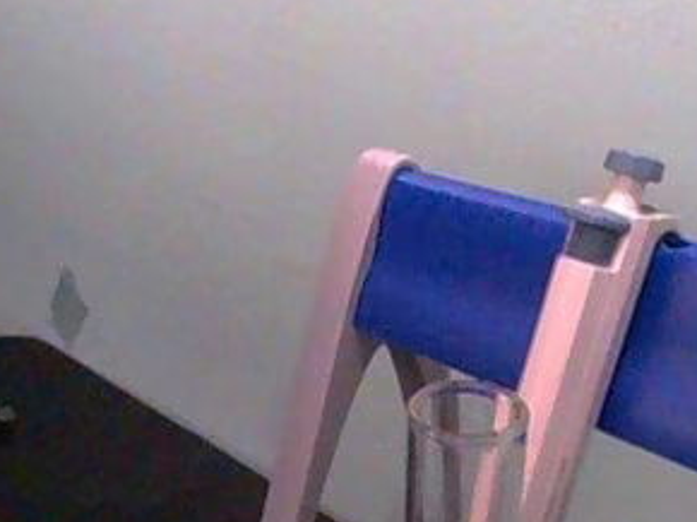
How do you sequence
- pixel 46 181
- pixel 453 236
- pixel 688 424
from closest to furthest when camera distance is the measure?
1. pixel 688 424
2. pixel 453 236
3. pixel 46 181

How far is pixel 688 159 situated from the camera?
0.404 metres

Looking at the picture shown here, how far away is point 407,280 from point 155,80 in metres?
0.384

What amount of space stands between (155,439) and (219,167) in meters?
0.218

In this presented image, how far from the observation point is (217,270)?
0.687 metres

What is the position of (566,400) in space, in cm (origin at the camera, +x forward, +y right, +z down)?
(28.8, 6.8, 4.3)

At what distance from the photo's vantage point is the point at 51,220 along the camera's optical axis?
0.857 meters

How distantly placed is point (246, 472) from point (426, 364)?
29.4 centimetres

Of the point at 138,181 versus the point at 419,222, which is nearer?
the point at 419,222

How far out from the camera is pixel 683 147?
1.325ft

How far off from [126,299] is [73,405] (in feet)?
0.313

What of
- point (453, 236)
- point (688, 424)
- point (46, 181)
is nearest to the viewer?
point (688, 424)

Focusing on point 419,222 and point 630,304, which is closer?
point 630,304

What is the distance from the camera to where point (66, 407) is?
2.523ft

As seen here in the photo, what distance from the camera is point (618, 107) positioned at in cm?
42.5

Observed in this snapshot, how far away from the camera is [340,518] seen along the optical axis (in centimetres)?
62.2

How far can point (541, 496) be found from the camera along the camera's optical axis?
0.293 metres

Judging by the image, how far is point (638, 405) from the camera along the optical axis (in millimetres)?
296

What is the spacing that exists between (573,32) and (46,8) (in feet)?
1.663

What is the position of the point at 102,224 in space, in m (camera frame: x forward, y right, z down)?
(0.792, -0.201, -0.029)

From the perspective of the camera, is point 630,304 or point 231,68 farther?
point 231,68

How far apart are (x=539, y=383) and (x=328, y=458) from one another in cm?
14.2

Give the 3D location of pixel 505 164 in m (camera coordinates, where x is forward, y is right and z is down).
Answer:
(0.477, 0.080, -0.048)
